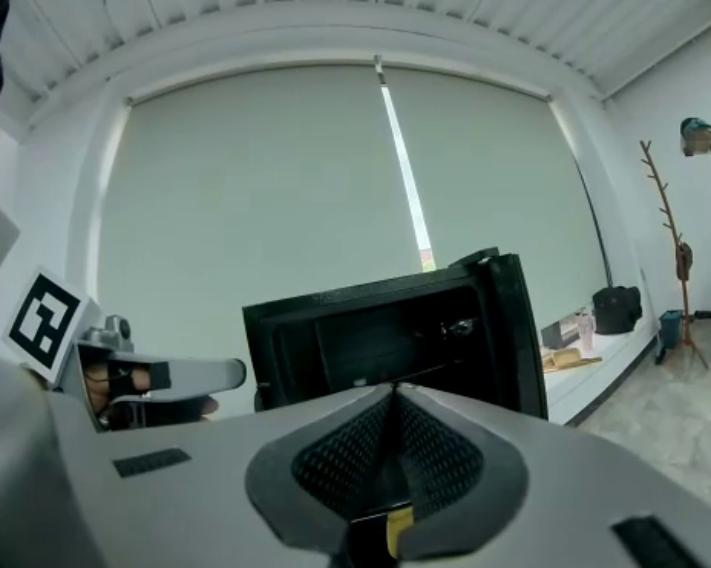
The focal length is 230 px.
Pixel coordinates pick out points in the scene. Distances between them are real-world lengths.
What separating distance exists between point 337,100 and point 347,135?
0.275m

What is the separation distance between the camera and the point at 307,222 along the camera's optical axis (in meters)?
1.068

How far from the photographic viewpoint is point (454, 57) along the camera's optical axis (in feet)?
3.656

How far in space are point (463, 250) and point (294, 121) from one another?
116.0 centimetres

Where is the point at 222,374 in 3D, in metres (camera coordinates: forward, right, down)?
(0.179, -0.110, 0.074)

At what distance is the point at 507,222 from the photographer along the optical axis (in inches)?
46.01

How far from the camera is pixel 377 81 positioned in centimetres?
116.7

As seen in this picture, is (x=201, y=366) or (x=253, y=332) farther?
(x=253, y=332)

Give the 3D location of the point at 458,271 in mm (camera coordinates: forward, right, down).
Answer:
(334, 159, -18)

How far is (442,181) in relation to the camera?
1.141 meters

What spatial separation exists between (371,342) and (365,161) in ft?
3.092

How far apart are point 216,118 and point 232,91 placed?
0.227 m

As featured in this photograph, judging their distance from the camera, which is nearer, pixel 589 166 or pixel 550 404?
pixel 550 404

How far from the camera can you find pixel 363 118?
1135 mm

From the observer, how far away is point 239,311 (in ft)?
3.335

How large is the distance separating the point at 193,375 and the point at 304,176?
3.628 ft

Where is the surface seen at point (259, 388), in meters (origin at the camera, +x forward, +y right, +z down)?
(0.307, -0.135, 0.144)

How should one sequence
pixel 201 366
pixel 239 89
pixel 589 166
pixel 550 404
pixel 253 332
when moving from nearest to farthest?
1. pixel 201 366
2. pixel 253 332
3. pixel 550 404
4. pixel 239 89
5. pixel 589 166

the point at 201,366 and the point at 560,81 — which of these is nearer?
the point at 201,366

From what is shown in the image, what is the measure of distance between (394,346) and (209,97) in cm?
169.6

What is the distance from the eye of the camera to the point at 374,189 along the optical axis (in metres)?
1.109

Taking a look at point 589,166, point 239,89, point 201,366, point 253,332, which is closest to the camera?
point 201,366

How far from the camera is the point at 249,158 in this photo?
1.063m
